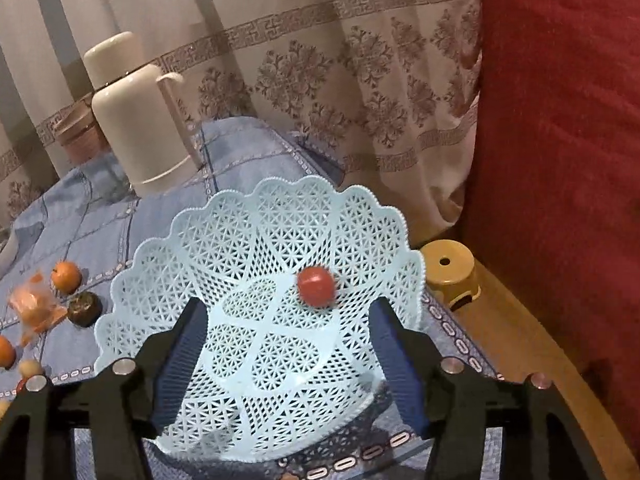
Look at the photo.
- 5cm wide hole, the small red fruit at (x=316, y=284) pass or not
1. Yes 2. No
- 1. Yes
